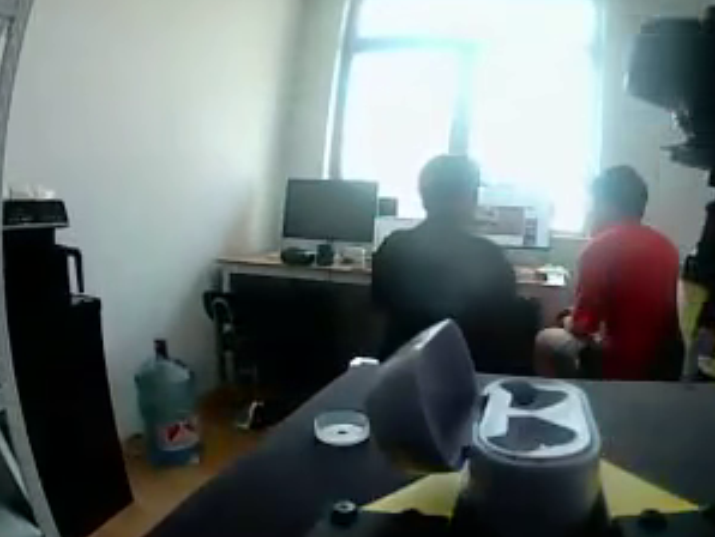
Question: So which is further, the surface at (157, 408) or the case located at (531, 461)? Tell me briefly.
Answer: The surface at (157, 408).

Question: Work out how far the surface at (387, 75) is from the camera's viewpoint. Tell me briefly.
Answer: Roughly 302 centimetres.

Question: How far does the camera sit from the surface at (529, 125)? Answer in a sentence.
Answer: It's 272 centimetres away.

